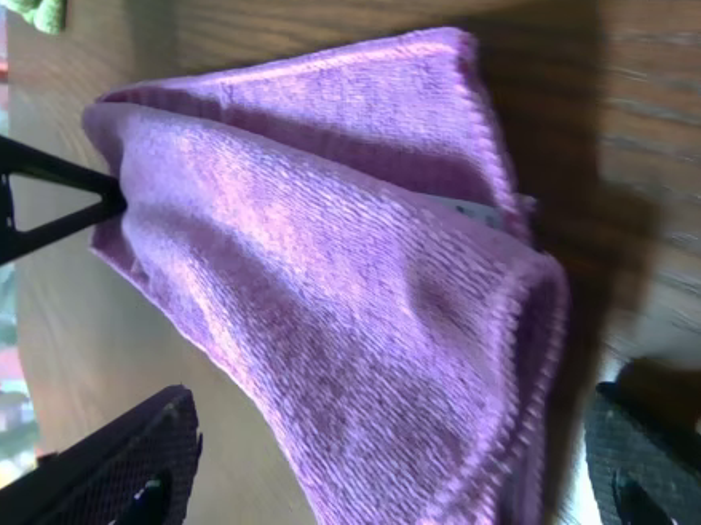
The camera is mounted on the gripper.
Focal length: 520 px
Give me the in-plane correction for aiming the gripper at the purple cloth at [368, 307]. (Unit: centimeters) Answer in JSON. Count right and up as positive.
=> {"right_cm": -0.5, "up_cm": 0.2}
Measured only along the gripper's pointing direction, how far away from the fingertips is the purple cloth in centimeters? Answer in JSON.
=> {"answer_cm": 3.6}
